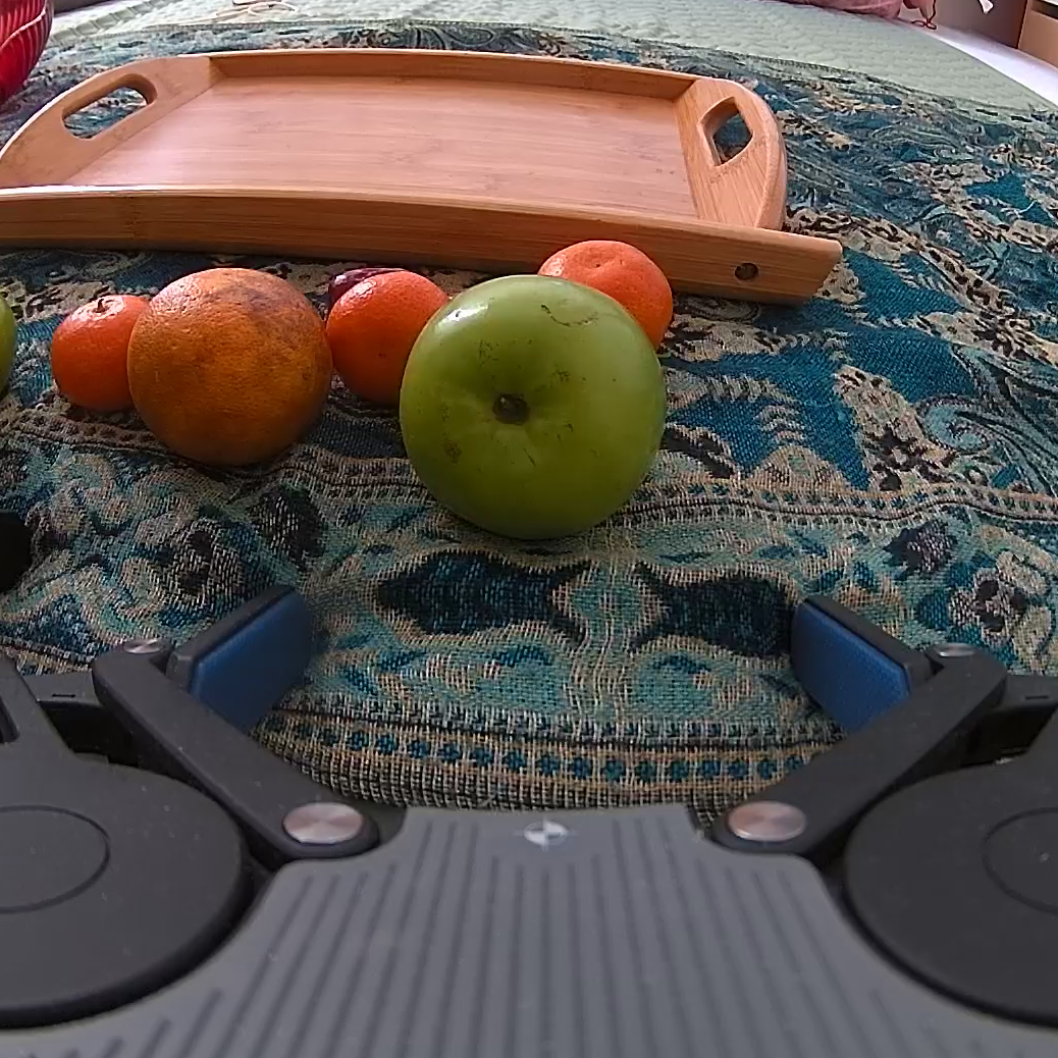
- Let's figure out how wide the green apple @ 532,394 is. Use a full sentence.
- The width of the green apple @ 532,394 is 5.4 centimeters.
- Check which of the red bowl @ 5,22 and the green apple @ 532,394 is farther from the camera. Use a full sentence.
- In this photo, of the red bowl @ 5,22 and the green apple @ 532,394, the more distant one is the red bowl.
